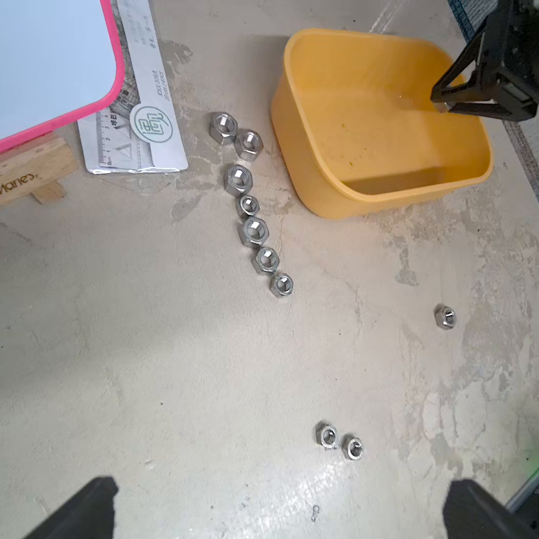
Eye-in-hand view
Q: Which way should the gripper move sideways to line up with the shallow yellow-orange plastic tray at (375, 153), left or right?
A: right
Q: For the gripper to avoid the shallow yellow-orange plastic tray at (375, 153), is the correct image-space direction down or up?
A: down
